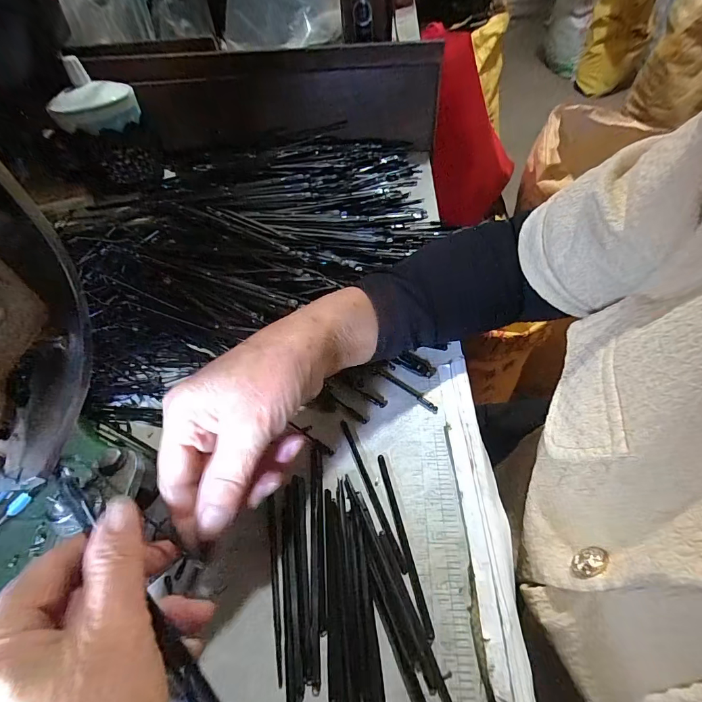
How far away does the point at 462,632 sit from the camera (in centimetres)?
19.6

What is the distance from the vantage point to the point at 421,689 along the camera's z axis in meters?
0.183

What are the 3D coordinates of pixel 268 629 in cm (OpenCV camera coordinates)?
(-4.4, 14.8, 20.4)

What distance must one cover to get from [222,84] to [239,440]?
0.502 metres

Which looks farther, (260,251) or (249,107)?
(249,107)

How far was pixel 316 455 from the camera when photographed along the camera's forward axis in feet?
0.849

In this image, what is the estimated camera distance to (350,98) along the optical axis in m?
0.493

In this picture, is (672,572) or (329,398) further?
(329,398)

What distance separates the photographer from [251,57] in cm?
47.2

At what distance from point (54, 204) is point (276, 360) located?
0.453 m

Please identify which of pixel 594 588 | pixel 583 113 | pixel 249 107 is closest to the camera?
pixel 594 588

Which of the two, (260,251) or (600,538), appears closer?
(600,538)

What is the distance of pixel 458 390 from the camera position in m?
0.283

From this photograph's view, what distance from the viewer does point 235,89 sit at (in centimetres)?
48.8

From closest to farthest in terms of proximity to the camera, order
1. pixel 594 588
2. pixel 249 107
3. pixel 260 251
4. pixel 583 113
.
1. pixel 594 588
2. pixel 260 251
3. pixel 249 107
4. pixel 583 113

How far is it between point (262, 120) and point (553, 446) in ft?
1.681

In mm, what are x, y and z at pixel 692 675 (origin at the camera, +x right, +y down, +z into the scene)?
(136, 130, 151)

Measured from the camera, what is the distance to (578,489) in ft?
0.673

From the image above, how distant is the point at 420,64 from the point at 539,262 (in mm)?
357

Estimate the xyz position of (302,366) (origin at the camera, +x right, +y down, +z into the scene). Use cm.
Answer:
(-2.5, 0.8, 19.8)

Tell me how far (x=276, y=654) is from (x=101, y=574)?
10.4 cm

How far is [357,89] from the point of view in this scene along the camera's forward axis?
0.486 m

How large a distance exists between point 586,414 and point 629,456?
0.031 meters
